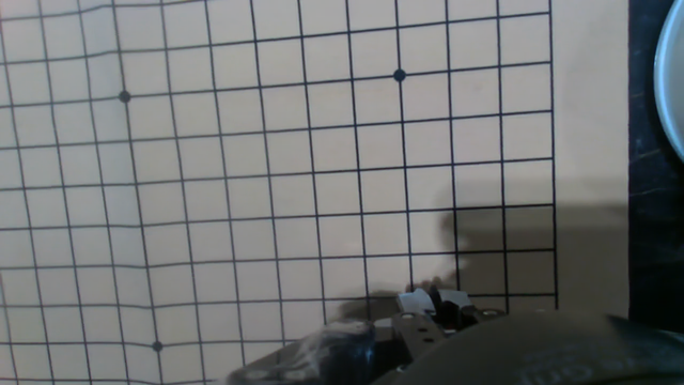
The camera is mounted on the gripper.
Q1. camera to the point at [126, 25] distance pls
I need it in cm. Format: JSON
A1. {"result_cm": 25.1}

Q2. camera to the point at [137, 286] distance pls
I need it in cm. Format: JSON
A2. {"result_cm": 27.1}

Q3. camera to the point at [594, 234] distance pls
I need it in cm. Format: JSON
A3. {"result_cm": 23.9}

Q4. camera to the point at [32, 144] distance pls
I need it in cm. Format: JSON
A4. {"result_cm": 26.7}

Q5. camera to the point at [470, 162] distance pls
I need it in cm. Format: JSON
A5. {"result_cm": 24.1}

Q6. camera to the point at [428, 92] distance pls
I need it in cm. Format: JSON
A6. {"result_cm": 23.9}

